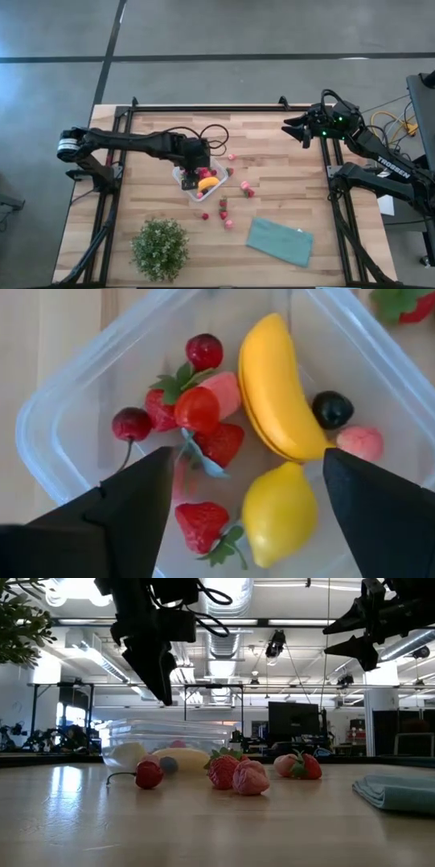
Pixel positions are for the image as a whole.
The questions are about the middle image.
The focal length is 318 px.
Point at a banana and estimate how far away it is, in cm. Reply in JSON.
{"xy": [272, 390], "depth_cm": 18.2}
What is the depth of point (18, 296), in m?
0.237
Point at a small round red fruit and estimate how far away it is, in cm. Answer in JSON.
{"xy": [196, 409], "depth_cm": 17.7}
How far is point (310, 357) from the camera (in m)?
0.218
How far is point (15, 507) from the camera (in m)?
0.235
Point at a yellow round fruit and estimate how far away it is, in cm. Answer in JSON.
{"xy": [279, 513], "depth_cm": 17.4}
